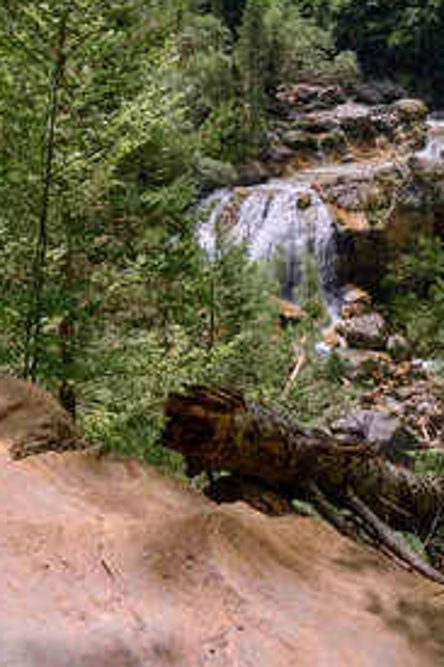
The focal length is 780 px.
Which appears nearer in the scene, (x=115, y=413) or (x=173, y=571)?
(x=173, y=571)

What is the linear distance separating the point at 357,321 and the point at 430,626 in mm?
19531

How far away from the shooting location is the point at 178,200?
987 centimetres

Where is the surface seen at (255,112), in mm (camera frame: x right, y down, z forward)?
(1412, -9292, 31899)

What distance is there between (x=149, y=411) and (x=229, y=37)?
31.0 meters

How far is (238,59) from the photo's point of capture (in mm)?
32742

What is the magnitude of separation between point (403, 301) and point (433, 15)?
109 ft

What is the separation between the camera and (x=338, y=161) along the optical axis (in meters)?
30.2

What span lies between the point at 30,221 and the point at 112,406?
2.19 m

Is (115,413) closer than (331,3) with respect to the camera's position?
Yes

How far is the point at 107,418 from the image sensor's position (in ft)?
25.8

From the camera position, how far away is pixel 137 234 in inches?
381

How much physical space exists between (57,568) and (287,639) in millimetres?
691

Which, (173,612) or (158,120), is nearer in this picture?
(173,612)

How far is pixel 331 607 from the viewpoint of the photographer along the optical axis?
260cm

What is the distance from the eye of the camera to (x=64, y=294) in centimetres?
678

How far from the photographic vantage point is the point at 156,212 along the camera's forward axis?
9591 millimetres

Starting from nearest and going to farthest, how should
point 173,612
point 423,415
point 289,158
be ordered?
point 173,612 → point 423,415 → point 289,158

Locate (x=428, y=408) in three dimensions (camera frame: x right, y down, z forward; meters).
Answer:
(4.23, 1.49, 16.16)

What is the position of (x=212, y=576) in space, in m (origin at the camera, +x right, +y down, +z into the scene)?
(-0.02, 0.73, 2.57)

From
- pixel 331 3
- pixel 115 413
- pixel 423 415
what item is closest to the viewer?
pixel 115 413

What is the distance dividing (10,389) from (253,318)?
8.34 m

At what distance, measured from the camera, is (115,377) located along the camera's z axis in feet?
27.2
